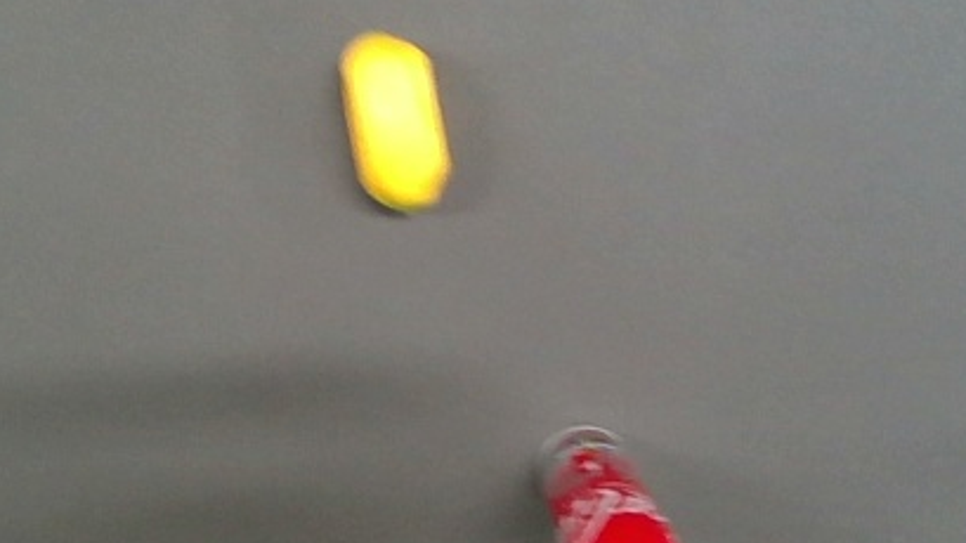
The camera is 47.1 centimeters above the table.
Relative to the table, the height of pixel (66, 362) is 0.0 centimeters.
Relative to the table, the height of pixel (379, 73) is 4.5 centimeters.
